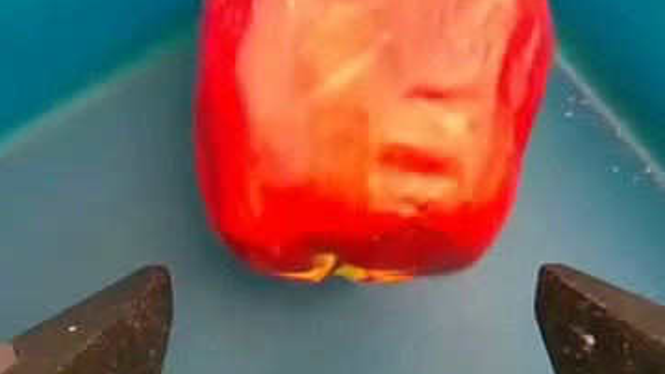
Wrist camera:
Query: Shift the hand to face the red apple at pixel [369, 58]: how much over and up or down (centimetres)? A rough figure will do.
Result: right: 0 / up: 4
Query: Along the approach direction, how far must the gripper still advance to reach the red apple at pixel [369, 58] (centimetres)? A rough figure will do. Digits only.
Result: 1
